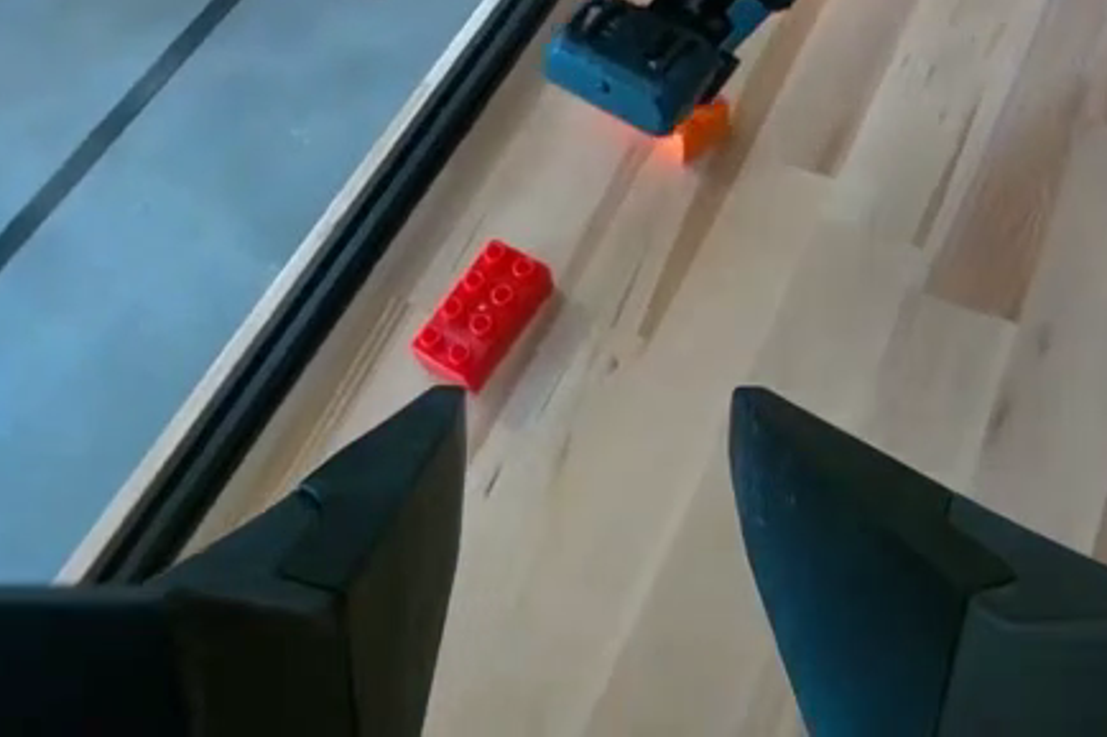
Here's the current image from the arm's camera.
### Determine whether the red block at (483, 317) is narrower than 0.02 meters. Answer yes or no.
no

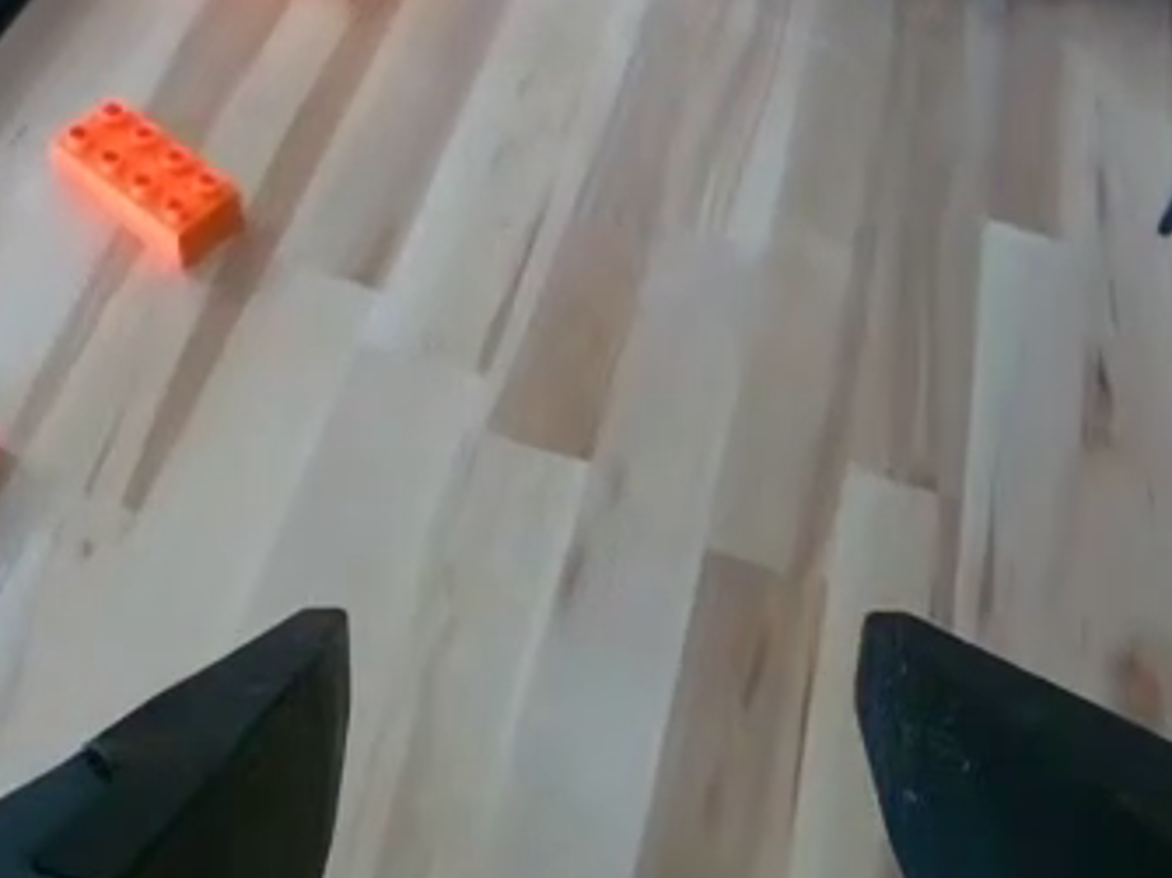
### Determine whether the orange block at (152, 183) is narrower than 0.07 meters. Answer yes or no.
yes

